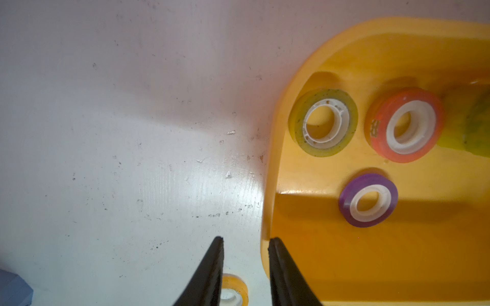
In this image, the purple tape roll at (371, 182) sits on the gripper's right.
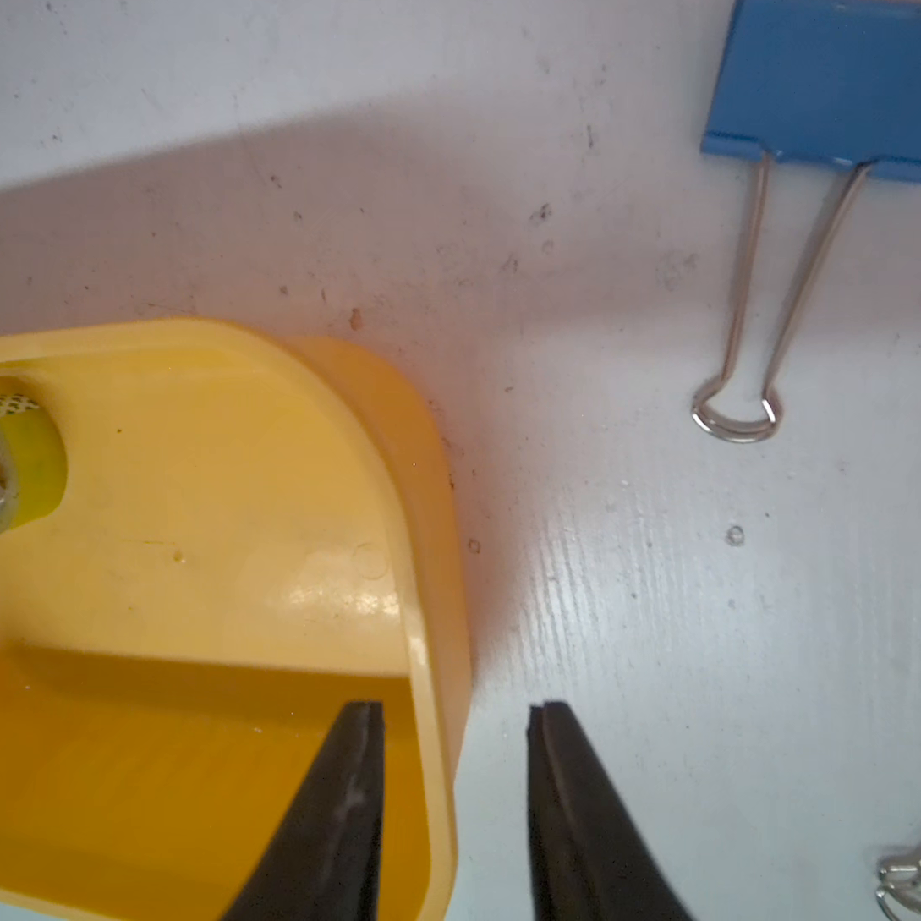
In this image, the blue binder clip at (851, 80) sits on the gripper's right.
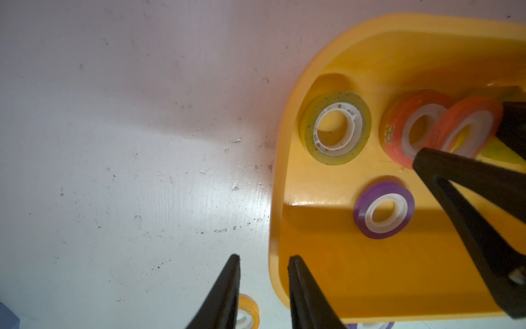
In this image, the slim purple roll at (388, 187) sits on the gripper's right.
